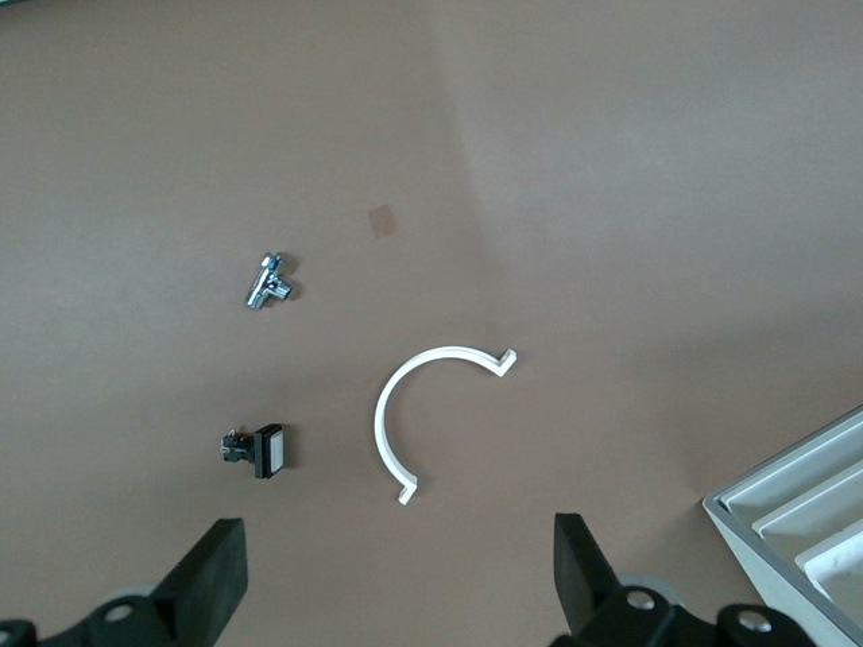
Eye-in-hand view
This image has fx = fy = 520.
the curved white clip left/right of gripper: right
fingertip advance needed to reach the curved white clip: 14.4 inches
